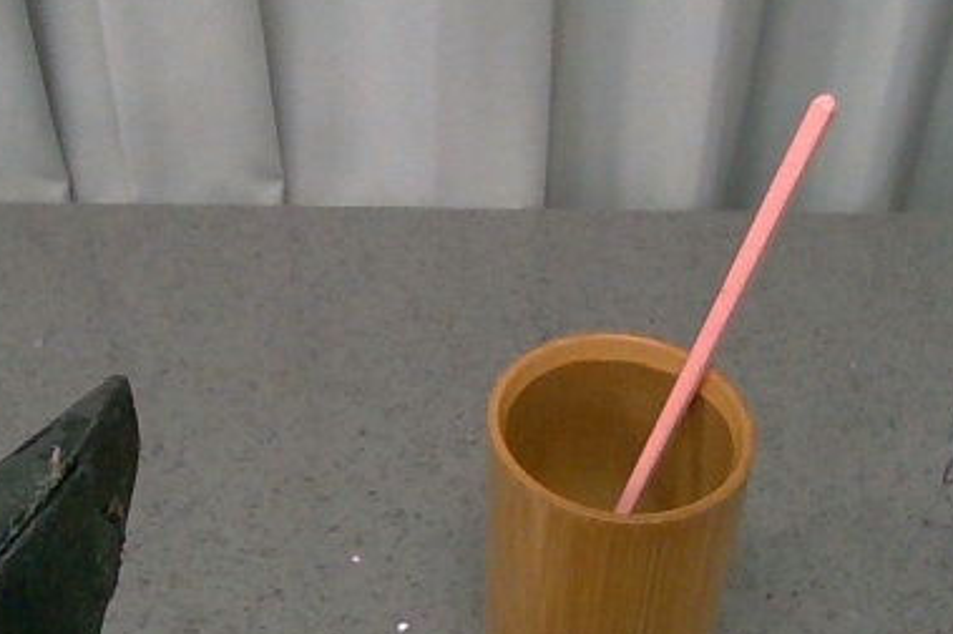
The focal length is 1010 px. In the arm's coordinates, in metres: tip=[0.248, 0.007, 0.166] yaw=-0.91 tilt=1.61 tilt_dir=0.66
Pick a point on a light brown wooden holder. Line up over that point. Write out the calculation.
Light brown wooden holder: at (619, 579)
Going straight down, the gripper lands: below the image
Gap right in the image: about 0.037 m
Gap up in the image: about 0.124 m
Image right, in the arm's axes = (cos(yaw), sin(yaw)) = (cos(-0.91), sin(-0.91)) = (0.614, -0.790)
Image up, in the arm's axes = (-sin(yaw), cos(yaw)) = (0.790, 0.614)
Move = gap right * image right + gap up * image up = 0.037 * (0.614, -0.790) + 0.124 * (0.790, 0.614) = (0.121, 0.047) m
Goal = tip + move = (0.248, 0.007) + (0.121, 0.047) = (0.369, 0.054) m
Distance to move = sqrt(0.121^2 + 0.047^2) = 0.130 m
Lined up already (within 0.02 m)? 0.130 >= 0.02, so no
